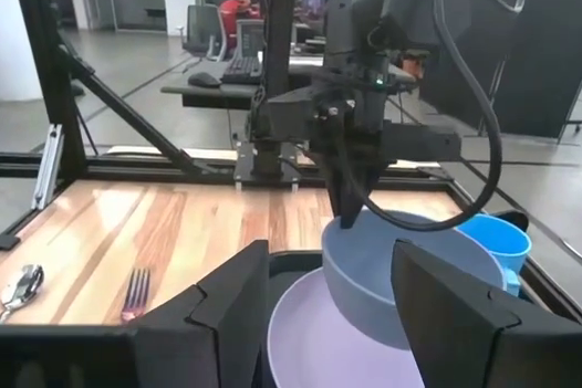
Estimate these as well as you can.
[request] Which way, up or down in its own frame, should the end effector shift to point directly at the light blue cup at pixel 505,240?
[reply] down
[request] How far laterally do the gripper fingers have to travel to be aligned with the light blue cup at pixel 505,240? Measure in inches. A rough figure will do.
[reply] right by 10 inches
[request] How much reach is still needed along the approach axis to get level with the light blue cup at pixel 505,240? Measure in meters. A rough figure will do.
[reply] 0.30 meters
